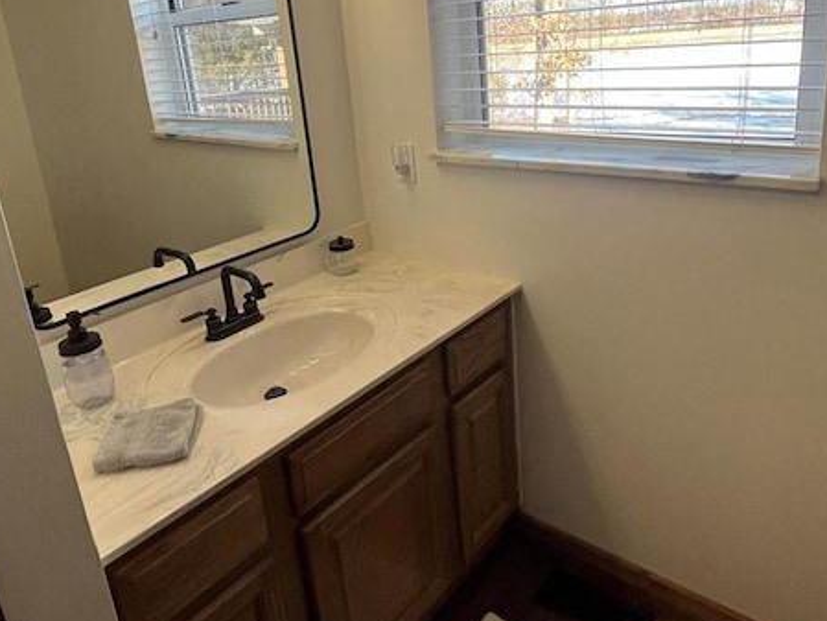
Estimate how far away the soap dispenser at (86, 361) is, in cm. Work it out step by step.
Edges: (68, 313), (98, 408)
Real size ≈ 19.5 cm
Apparent size = √((98 - 68)² + (408 - 313)²) = 100 px
Focal length ≈ 630 px
Depth = focal length × real size / apparent size = 630 × 19.5 / 100 = 122.8 cm
